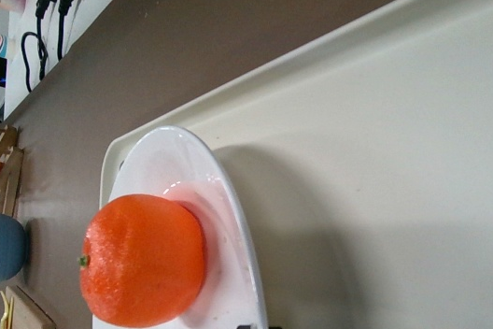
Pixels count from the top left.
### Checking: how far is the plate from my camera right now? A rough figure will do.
210 mm from the camera.

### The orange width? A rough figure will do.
About 68 mm across.

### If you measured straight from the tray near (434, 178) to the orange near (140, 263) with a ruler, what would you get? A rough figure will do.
Best guess: 142 mm.

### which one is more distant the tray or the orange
It would be the orange.

